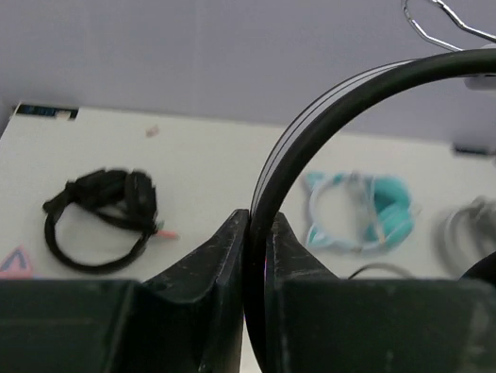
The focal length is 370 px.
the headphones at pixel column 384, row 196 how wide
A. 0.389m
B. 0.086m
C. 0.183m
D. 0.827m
C. 0.183m
